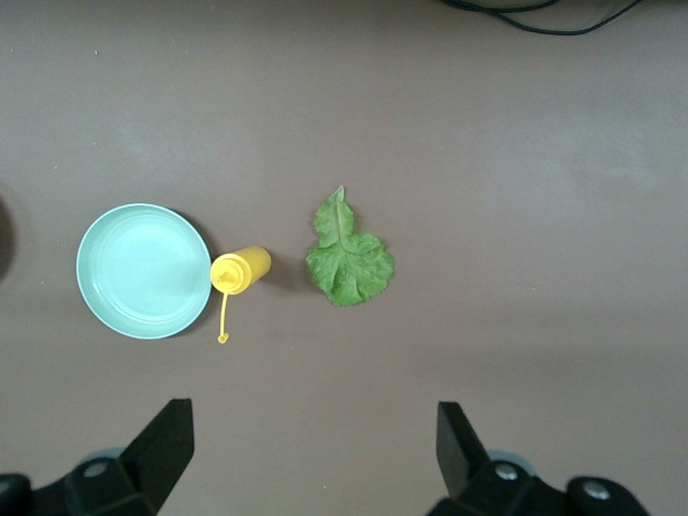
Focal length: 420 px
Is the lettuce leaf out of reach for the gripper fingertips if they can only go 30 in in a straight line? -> Nope.
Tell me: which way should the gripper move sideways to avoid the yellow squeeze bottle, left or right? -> right
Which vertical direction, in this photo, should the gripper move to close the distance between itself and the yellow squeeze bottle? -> up
